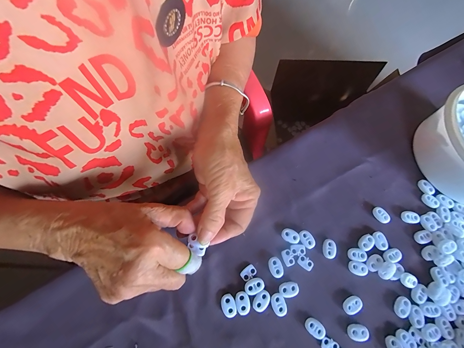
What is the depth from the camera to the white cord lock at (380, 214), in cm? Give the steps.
Opposite edges: (373, 208), (388, 222)
Actual size across the view ≈ 2.7 cm
Size in pixels = √((388 − 373)² + (222 − 208)²) = 21 px
Focal length ≈ 230 px
Depth = focal length × actual size / size in pixels = 230 × 2.7 / 21 = 29.6 cm
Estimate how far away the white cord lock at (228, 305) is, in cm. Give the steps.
Opposite edges: (225, 294), (231, 318)
Actual size across the view ≈ 2.7 cm
Size in pixels = √((231 − 225)² + (318 − 294)²) = 25 px
Depth = focal length × actual size / size in pixels = 230 × 2.7 / 25 = 24.8 cm
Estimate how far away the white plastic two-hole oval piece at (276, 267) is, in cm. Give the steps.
Opposite edges: (271, 257), (279, 277)
Actual size across the view ≈ 2.6 cm
Size in pixels = √((279 − 271)² + (277 − 257)²) = 22 px
Depth = focal length × actual size / size in pixels = 230 × 2.6 / 22 = 27.2 cm
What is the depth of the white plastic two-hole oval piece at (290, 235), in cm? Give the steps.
Opposite edges: (281, 231), (299, 240)
Actual size across the view ≈ 2.5 cm
Size in pixels = √((299 − 281)² + (240 − 231)²) = 20 px
Depth = focal length × actual size / size in pixels = 230 × 2.5 / 20 = 28.8 cm
